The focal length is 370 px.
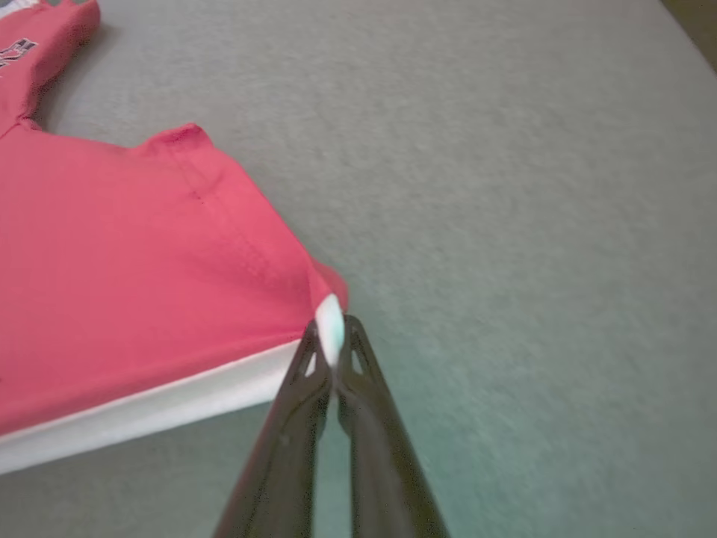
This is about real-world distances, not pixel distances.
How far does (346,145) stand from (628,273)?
14.5cm

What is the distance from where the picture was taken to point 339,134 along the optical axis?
0.196 metres

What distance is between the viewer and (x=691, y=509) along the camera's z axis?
14.4cm

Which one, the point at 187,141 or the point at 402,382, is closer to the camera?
the point at 402,382

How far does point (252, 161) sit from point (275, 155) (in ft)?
0.040

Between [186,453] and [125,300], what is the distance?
0.072m

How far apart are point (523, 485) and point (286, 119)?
203mm

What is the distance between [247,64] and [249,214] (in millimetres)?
108

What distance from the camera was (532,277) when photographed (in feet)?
0.563

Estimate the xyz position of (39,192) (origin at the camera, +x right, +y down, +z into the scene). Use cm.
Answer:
(-15.5, -3.8, 16.9)

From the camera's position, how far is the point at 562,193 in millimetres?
188

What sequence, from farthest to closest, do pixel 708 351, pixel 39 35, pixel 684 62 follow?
1. pixel 684 62
2. pixel 39 35
3. pixel 708 351

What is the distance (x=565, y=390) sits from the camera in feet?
0.512

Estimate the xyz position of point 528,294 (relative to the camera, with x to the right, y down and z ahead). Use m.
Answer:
(0.075, 0.011, 0.169)

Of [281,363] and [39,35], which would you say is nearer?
[281,363]

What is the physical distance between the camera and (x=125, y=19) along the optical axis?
240 millimetres

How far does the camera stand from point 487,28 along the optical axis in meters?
0.230

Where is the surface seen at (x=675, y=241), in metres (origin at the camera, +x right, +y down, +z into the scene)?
(0.150, -0.013, 0.183)

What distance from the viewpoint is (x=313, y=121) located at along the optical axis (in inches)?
7.82

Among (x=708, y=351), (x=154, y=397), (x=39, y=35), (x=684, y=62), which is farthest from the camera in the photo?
(x=684, y=62)

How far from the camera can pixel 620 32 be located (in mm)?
240

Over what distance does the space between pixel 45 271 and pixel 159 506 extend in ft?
0.379

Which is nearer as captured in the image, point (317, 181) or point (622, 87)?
point (317, 181)
